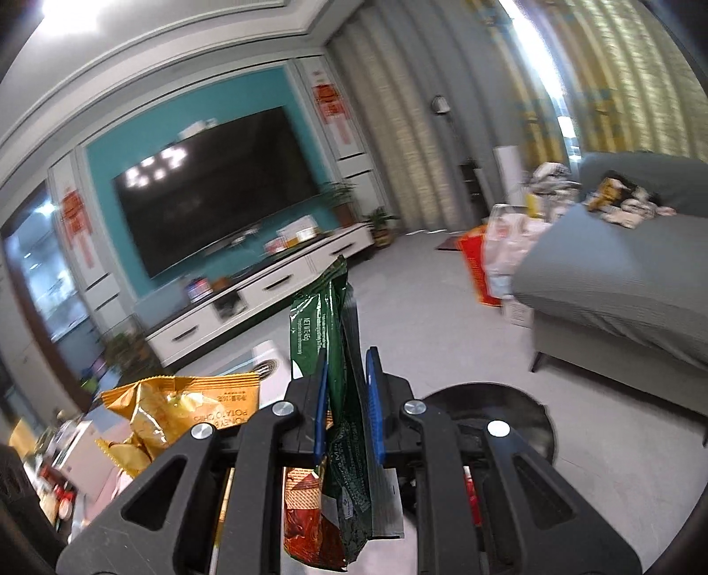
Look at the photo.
Which is nearer in depth, pixel x=216, y=75 or pixel x=246, y=442?
Answer:
Pixel x=246, y=442.
distance from camera to pixel x=209, y=189? In feet, please.
Answer:
Approximately 6.3 feet.
So how far away from us is pixel x=476, y=243 in this picture? In feet, please.
Answer:
Approximately 3.6 feet.
Identify whichever of pixel x=221, y=120 and pixel x=464, y=458 lies farther from the camera.
Answer:
Pixel x=221, y=120.
Let me know the depth of pixel x=318, y=55. In feet, please.
Answer:
Approximately 7.0 feet.
Pixel x=216, y=75 and pixel x=464, y=458: distance? In feet, please.
Answer:
Approximately 9.6 feet.
